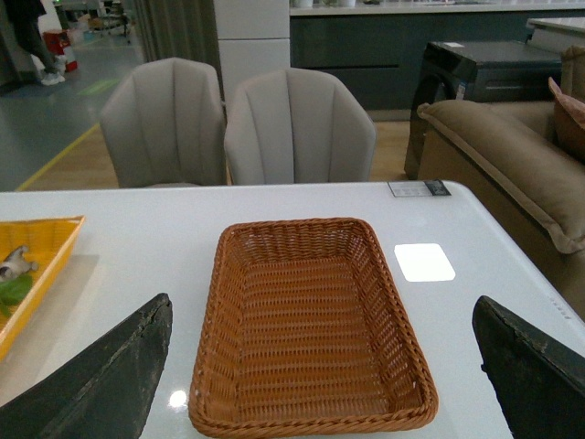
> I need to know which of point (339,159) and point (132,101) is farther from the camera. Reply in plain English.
The farther one is point (132,101).
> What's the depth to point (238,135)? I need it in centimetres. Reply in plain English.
103.2 cm from the camera.
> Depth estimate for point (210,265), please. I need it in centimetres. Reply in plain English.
62.5 cm.
